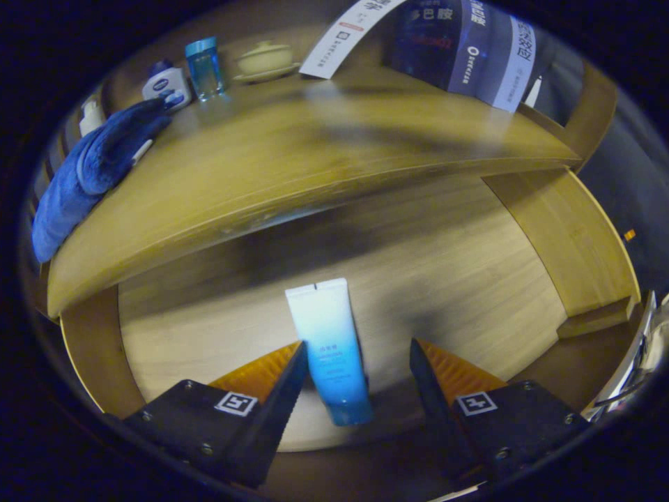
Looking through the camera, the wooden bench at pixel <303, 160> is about 4 in away.
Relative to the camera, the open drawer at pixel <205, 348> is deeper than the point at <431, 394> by 3 in.
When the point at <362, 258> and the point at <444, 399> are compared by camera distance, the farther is the point at <362, 258>.
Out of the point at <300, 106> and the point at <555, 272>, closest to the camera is the point at <300, 106>.
